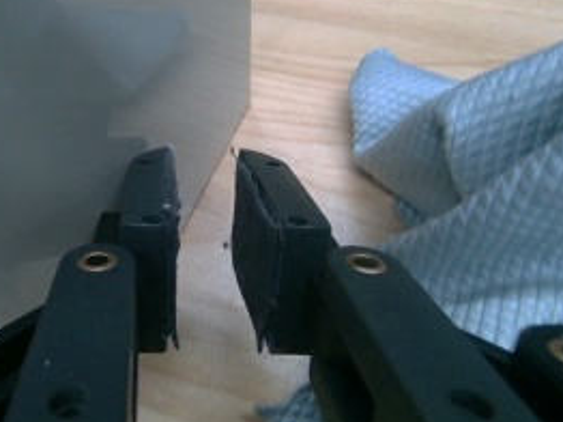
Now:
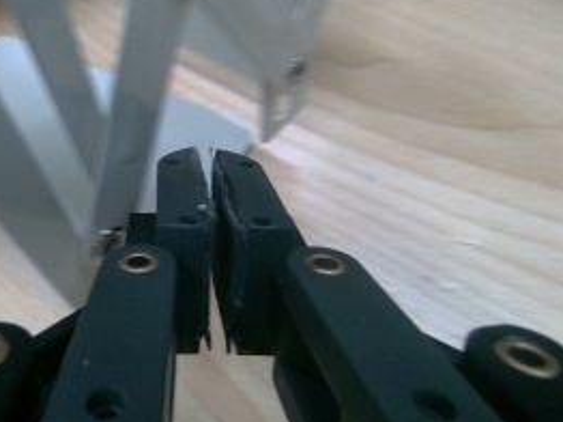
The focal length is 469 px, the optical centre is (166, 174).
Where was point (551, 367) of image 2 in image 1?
on the gripper
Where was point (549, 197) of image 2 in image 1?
hidden
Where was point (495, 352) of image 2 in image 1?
on the gripper
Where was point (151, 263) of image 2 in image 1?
on the gripper
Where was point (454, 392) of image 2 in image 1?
on the gripper
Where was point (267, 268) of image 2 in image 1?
on the gripper
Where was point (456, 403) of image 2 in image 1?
on the gripper
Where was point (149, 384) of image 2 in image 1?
on the gripper
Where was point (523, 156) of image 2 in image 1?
hidden
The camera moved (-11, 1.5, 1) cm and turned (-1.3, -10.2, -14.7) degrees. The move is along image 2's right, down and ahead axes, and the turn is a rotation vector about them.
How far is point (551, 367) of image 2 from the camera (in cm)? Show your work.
Match in image 1: it moves with the camera, so can't triangulate
Depth ~ 5.5 cm
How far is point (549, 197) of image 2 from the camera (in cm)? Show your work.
Match in image 1: hidden, so can't triangulate
Depth ~ 13.4 cm
